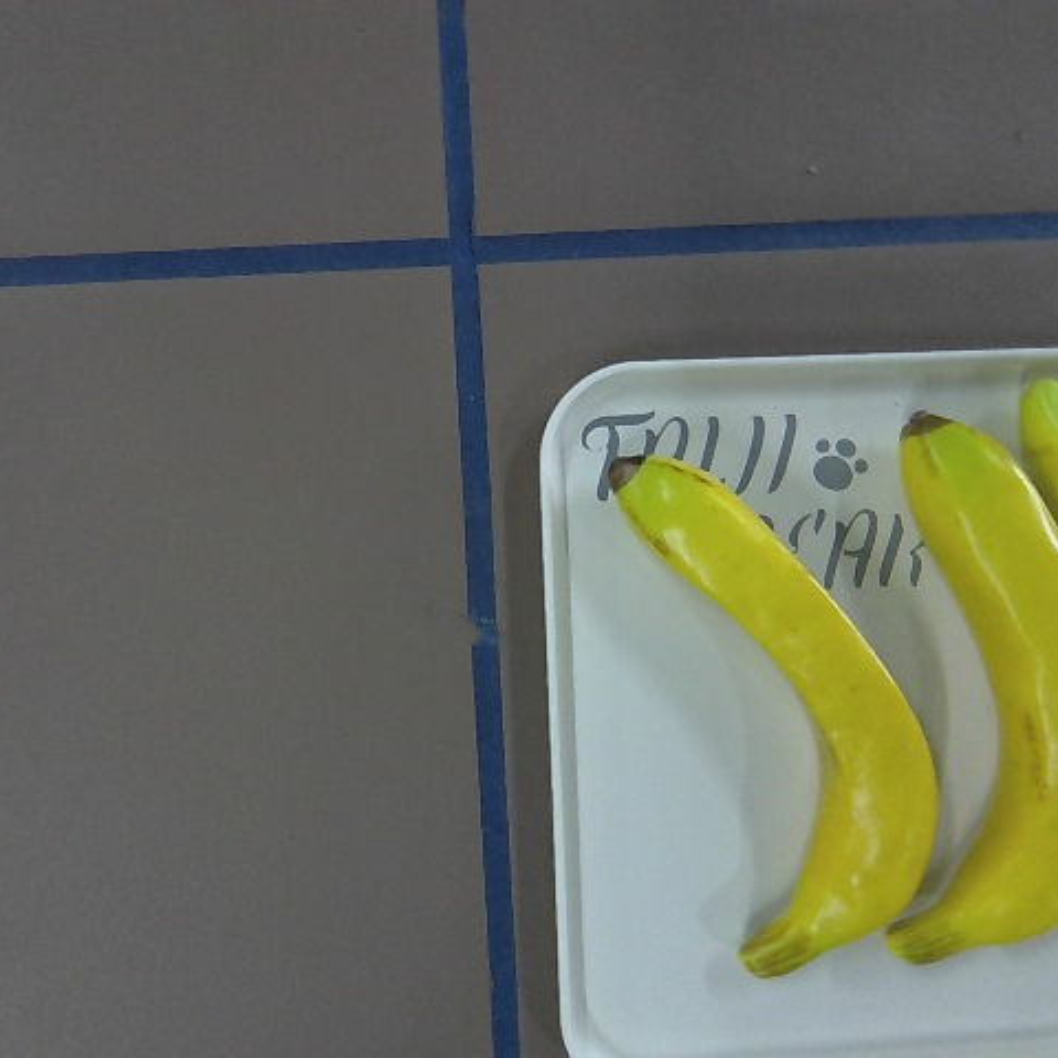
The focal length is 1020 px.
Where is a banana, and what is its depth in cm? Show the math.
Location: (1034, 865)
Opposite edges: (996, 942), (1009, 453)
Apparent size = √((1009 - 996)² + (942 - 453)²) = 489 px
Actual size ≈ 17.2 cm
Depth = focal length × actual size / apparent size = 1020 × 17.2 / 489 = 35.9 cm
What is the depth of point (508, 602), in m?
0.372
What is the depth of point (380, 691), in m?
0.371
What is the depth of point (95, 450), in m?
0.364
